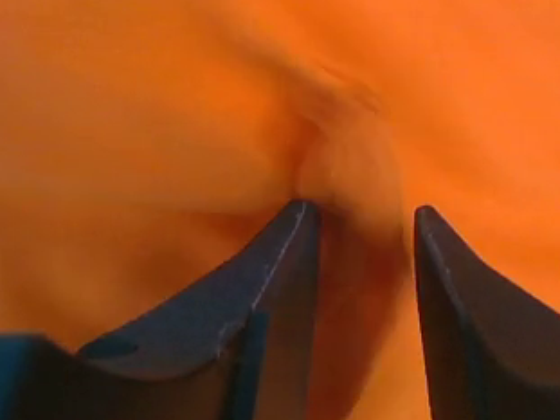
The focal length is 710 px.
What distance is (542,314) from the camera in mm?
86

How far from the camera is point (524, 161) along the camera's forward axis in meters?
0.188

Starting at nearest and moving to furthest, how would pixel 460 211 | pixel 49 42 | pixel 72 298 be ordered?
pixel 49 42 < pixel 72 298 < pixel 460 211

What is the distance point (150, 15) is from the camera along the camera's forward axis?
144mm

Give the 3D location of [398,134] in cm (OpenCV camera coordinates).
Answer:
(2.9, -1.8, 17.0)

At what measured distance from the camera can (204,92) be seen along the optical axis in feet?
0.498

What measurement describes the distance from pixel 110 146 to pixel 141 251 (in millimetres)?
26

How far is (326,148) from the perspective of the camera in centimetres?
16.2

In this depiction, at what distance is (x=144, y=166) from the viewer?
154 mm

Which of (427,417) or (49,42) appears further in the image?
(427,417)

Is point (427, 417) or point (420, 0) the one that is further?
point (427, 417)

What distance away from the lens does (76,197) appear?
154 millimetres

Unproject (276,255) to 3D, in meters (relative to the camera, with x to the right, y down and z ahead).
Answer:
(0.000, 0.007, 0.111)

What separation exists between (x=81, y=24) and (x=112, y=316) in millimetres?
66

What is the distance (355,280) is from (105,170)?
0.211 feet

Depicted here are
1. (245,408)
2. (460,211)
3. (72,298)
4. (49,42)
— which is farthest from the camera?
(460,211)

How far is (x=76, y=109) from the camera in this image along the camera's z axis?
0.483 ft

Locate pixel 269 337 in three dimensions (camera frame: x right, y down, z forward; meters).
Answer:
(-0.001, 0.015, 0.085)

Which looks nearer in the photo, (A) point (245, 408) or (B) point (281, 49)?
(A) point (245, 408)

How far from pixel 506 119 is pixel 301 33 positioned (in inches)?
2.50

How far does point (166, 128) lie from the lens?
0.500 ft

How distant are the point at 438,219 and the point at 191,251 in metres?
0.062
